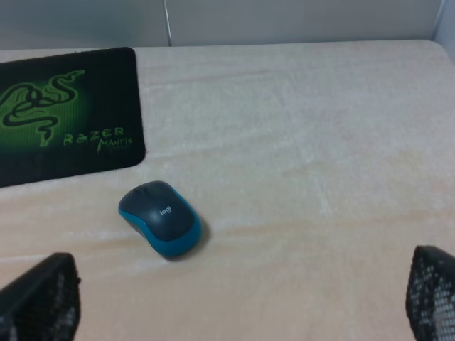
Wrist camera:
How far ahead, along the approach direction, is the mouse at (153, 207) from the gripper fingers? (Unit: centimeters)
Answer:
Approx. 26.1 centimeters.
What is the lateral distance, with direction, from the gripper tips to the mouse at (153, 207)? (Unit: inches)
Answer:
Left by 2.8 inches.
